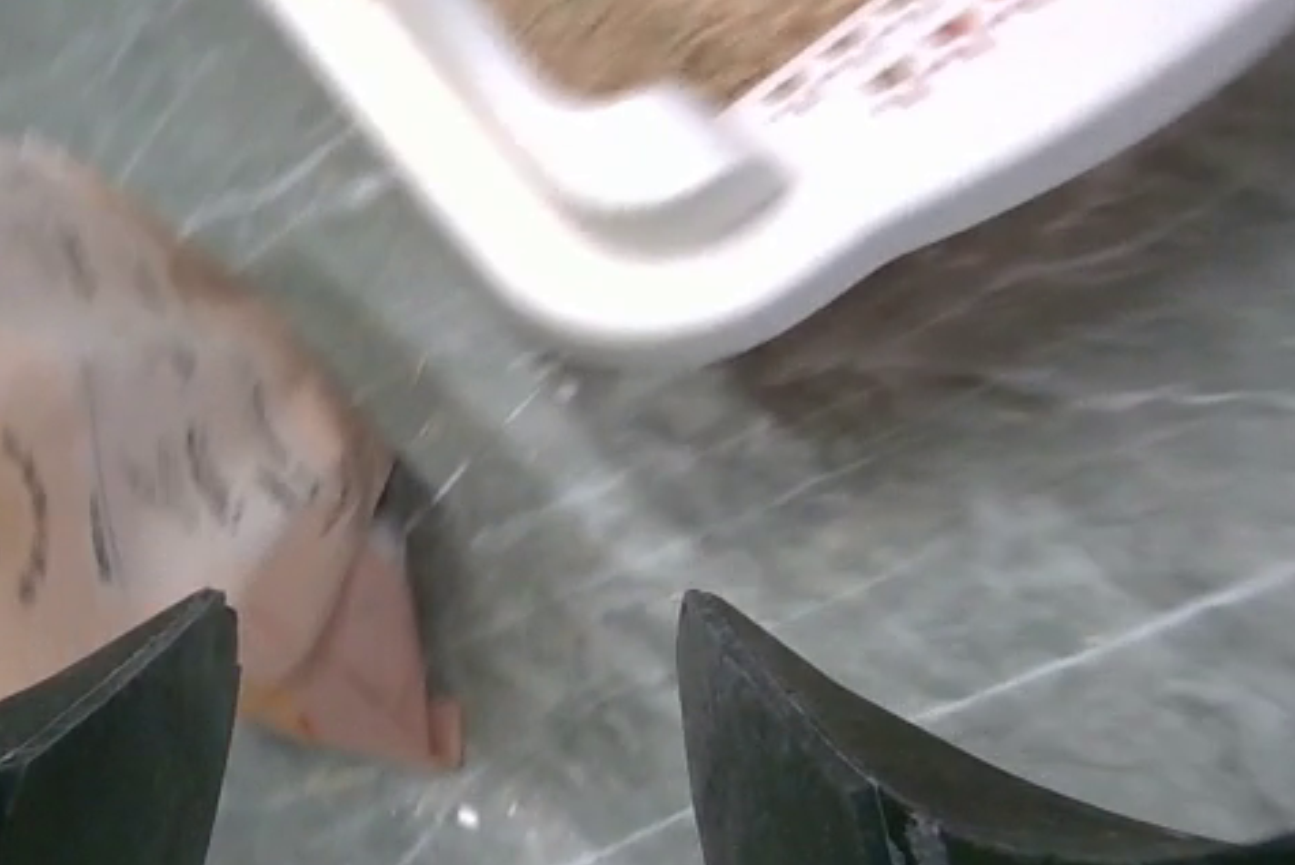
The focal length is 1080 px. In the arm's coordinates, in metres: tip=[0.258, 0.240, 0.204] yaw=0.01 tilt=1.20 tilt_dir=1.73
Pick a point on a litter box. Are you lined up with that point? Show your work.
Litter box: at (663, 227)
Where the gripper would land if lowered vertically: (713, 724)
Error right in the image ≈ 0.018 m (measured in the arm's xy plane; from this camera angle, the point appears left of the landing spot)
Error up in the image ≈ 0.095 m
Image right, in the arm's axes = (cos(yaw), sin(yaw)) = (cos(0.01), sin(0.01)) = (1.000, 0.010)
Image up, in the arm's axes = (-sin(yaw), cos(yaw)) = (-0.010, 1.000)
Move = error right × image right + error up × image up = 0.018 × (1.000, 0.010) + 0.095 × (-0.010, 1.000) = (0.017, 0.095) m
Goal = tip + move = (0.258, 0.240) + (0.017, 0.095) = (0.275, 0.335) m
Length of the move = √(0.017² + 0.095²) = 0.097 m
Lined up (within 0.02 m)? 0.097 ≥ 0.02, so no
